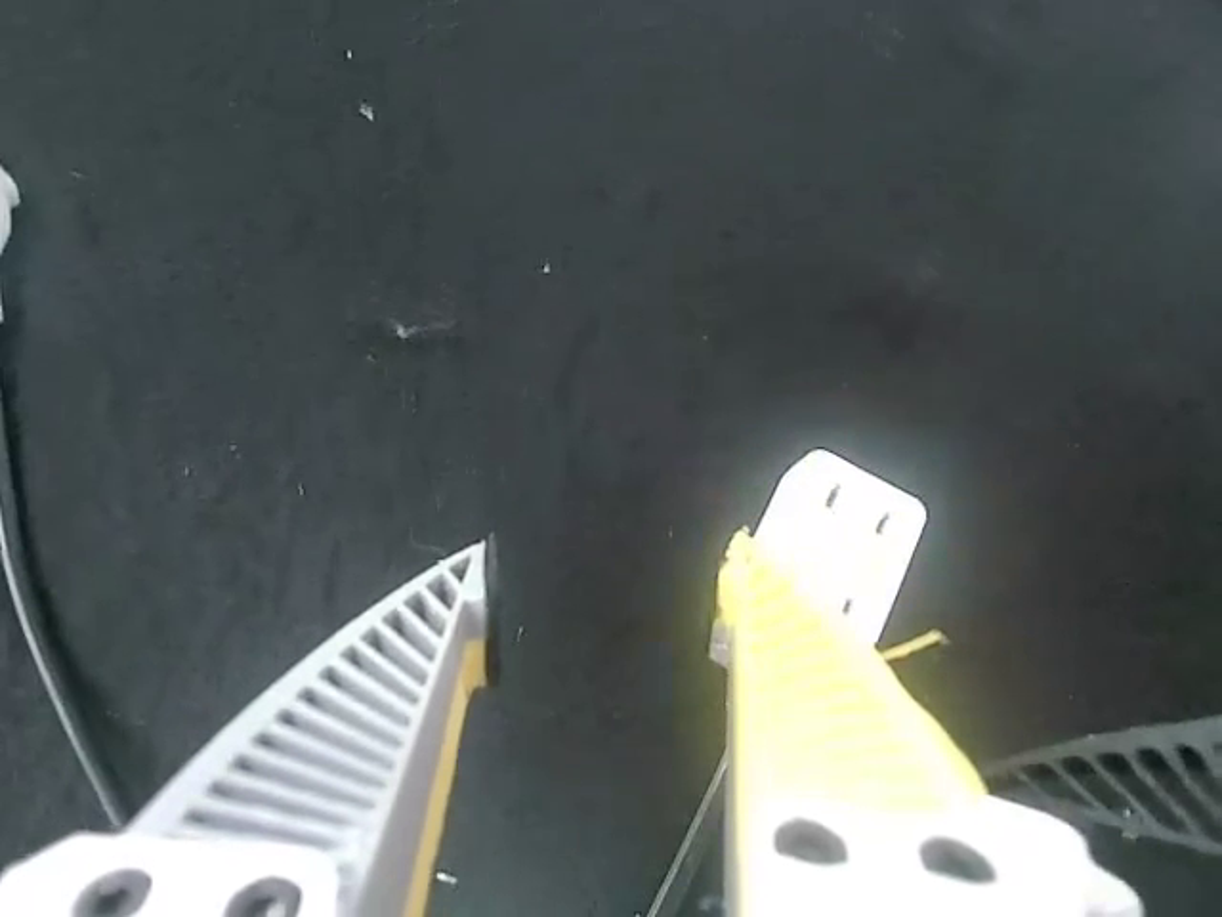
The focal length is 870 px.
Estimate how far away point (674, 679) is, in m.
0.187
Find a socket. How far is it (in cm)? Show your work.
Position in the image: (841, 533)
Edges: (768, 504), (903, 575)
Apparent span = √((903 − 768)² + (575 − 504)²) = 153 px
Actual span ≈ 3.1 cm
Depth = focal length × actual span / apparent span = 870 × 3.1 / 153 = 17.6 cm
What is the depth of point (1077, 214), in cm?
24.9
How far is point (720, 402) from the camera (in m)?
0.215
